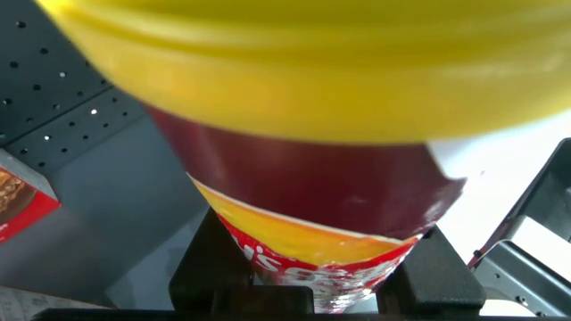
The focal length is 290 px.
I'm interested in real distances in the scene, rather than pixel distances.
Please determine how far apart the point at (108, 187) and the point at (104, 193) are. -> It's about 0.7 centimetres.
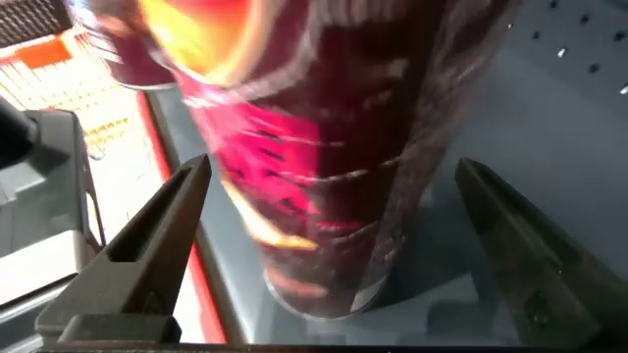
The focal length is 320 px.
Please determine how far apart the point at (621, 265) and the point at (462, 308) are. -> It's about 9.5 centimetres.
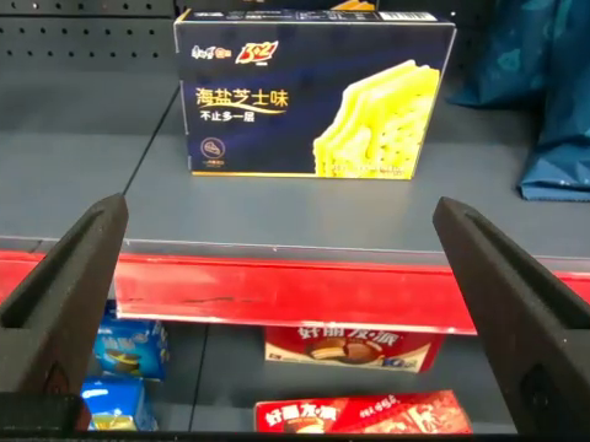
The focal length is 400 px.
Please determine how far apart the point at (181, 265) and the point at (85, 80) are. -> It's about 30.4 centimetres.
